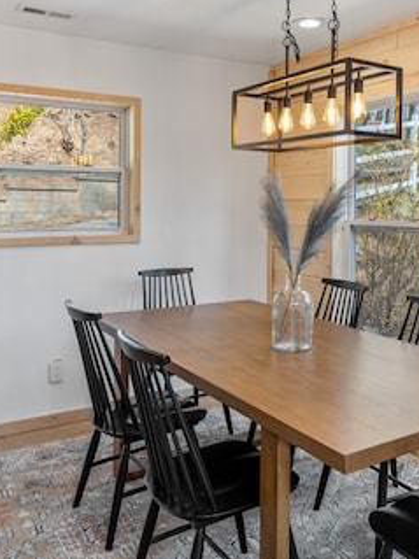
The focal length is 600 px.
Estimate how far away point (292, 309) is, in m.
2.396
